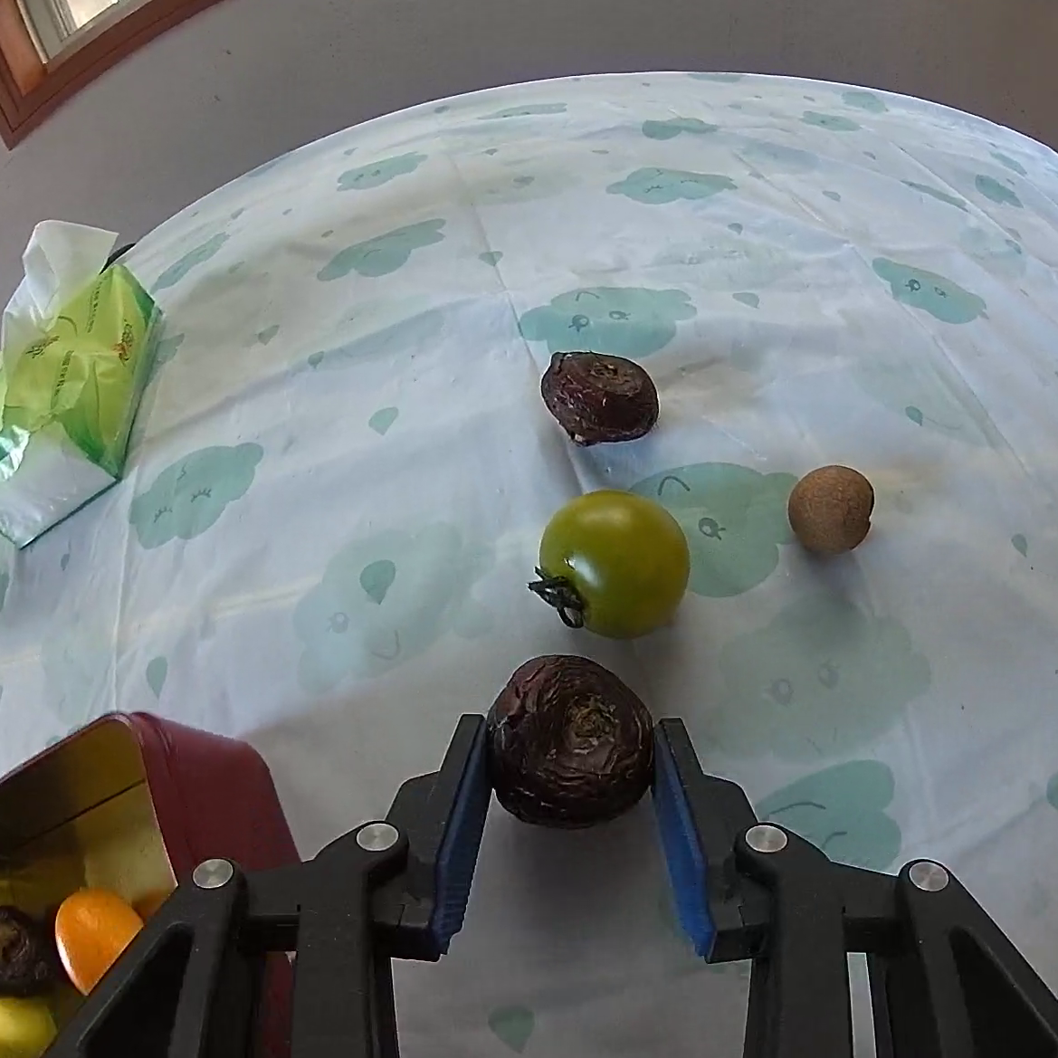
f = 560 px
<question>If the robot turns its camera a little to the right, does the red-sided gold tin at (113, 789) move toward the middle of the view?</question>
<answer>no</answer>
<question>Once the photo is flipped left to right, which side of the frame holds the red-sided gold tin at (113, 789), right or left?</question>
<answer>right</answer>
